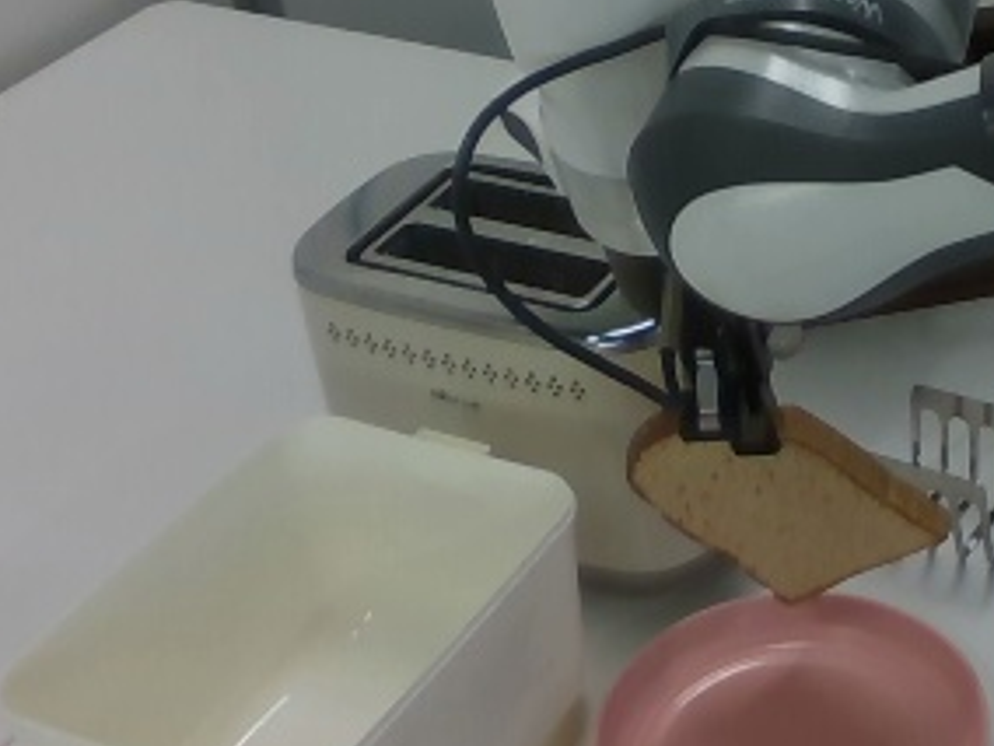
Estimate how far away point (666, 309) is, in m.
0.881
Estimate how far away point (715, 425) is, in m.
0.901
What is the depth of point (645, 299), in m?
0.881
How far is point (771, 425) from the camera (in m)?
0.983
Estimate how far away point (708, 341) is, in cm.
89.3
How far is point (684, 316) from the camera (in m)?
0.882
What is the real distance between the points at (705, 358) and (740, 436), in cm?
3.6
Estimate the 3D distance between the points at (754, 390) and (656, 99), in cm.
20.7
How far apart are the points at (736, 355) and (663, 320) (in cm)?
4.2
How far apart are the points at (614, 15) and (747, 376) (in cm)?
24.5
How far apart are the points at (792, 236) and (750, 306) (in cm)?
3.8
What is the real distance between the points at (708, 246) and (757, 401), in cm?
27.6
